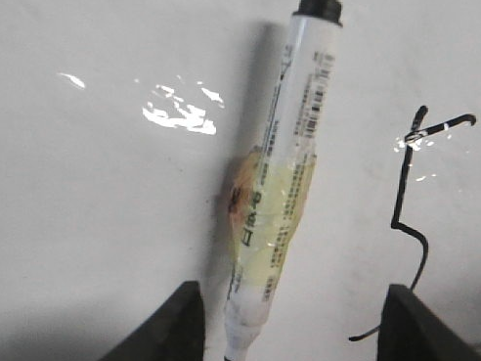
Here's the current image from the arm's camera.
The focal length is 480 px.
Please report the left/right offset of the marker from the gripper.
Just about 0.7 cm left.
Please report the left/right offset of the whiteboard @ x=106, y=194 from the gripper.
Just about 5.7 cm left.
Looking at the wrist camera feed, what's the up/down separation between the whiteboard and the gripper's pointing line?
You need 1.6 cm up.
how far till the fingertips are even with the whiteboard
Roughly 4.0 cm ahead of the tips.
Along the gripper frame's vertical axis, how far is the marker from where the gripper points?
Should be 1.7 cm up.
Tool tip moves 9 cm along its heading. Still short of the marker afterwards?
nope
